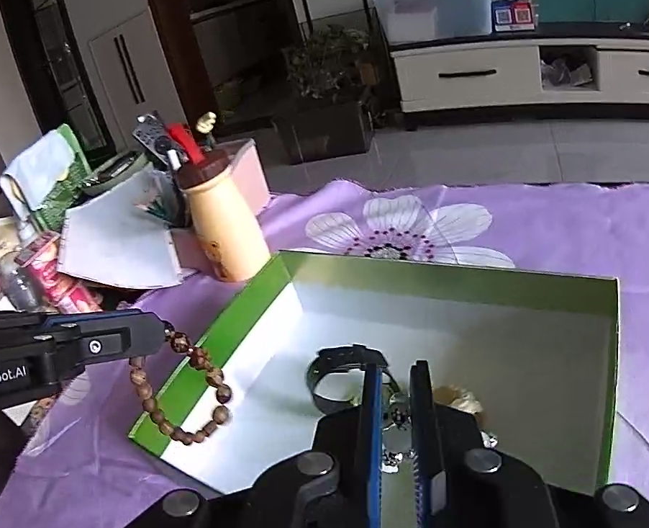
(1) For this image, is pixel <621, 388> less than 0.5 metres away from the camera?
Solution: Yes.
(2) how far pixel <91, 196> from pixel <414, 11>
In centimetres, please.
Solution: The Euclidean distance from pixel <91, 196> to pixel <414, 11> measures 148.6 centimetres.
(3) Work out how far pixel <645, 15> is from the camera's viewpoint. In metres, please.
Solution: In camera coordinates, pixel <645, 15> has a depth of 1.365 metres.
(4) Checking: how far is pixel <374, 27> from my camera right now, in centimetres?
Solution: The range from the camera to pixel <374, 27> is 186.9 centimetres.
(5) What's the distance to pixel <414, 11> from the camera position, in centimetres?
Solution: Seen from the camera, pixel <414, 11> lies at a depth of 155.5 centimetres.
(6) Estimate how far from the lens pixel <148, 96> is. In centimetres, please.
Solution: Seen from the camera, pixel <148, 96> lies at a depth of 260.9 centimetres.
